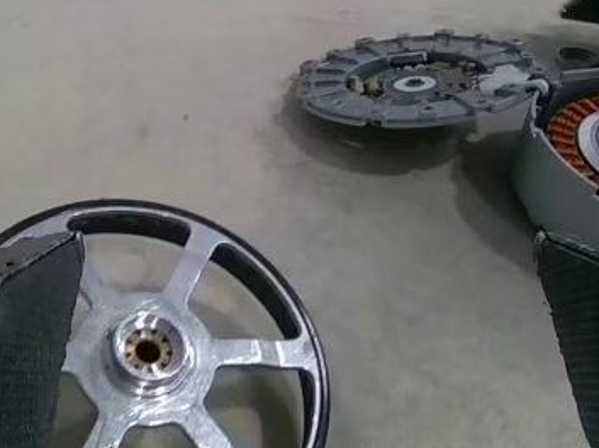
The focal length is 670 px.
The depth of the spot at (548, 11) exceeds that of the spot at (34, 226) by 202 mm.
From where the picture was taken, the spot at (189, 347) is about 136 mm away.
In the real scene, the spot at (189, 347) and the spot at (296, 436) are separated by 37 mm, point to point.
In this image, the depth of the spot at (296, 436) is roughly 154 mm.
The depth of the spot at (67, 123) is 235 mm.
The straight-line distance between the spot at (67, 123) and the spot at (114, 352) is 131 mm.
The actual distance between the spot at (34, 226) and the spot at (548, 11) is close to 294 mm.
